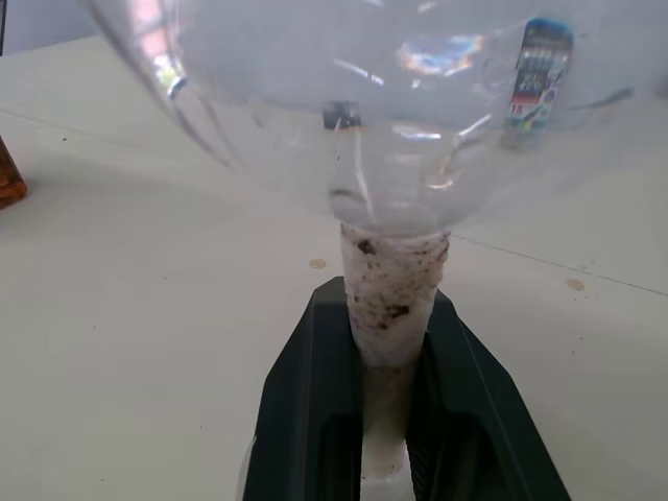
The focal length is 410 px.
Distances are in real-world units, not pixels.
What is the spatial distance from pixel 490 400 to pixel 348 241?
3.1cm

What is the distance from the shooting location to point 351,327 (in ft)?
0.219

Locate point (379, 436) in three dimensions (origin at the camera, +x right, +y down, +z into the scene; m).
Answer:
(0.009, 0.033, 0.073)

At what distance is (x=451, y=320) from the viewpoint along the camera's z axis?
7.3cm

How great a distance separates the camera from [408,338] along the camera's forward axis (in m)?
0.063

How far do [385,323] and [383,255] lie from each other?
0.037 feet

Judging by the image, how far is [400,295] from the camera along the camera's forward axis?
0.059 metres

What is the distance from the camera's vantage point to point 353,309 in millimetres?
63

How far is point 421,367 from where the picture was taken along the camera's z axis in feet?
0.223

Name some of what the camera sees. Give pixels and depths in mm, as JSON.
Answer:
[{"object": "stem", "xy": [391, 292], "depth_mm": 59}]

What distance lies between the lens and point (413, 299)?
0.059 metres

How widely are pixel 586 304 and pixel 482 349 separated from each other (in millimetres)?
135

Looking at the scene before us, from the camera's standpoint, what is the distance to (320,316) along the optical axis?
0.071m

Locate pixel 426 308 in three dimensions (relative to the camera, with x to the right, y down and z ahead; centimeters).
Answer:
(1.5, 0.8, 6.2)
